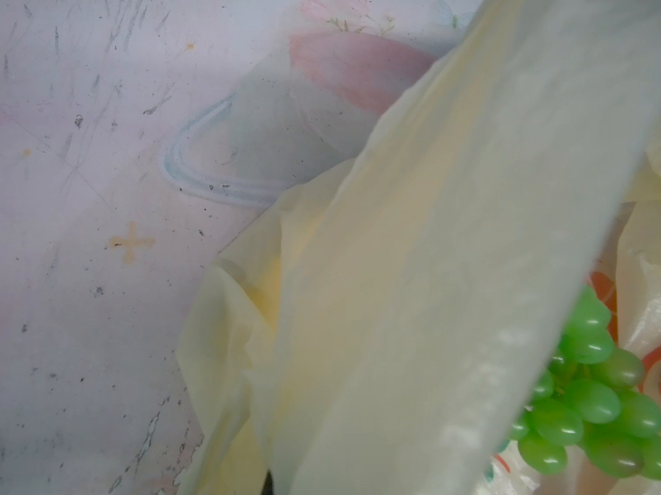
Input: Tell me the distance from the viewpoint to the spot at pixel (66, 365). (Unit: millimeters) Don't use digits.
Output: one hundred thirty millimetres
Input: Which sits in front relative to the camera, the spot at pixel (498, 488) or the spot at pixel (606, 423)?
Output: the spot at pixel (606, 423)
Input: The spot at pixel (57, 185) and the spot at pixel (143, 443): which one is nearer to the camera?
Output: the spot at pixel (143, 443)
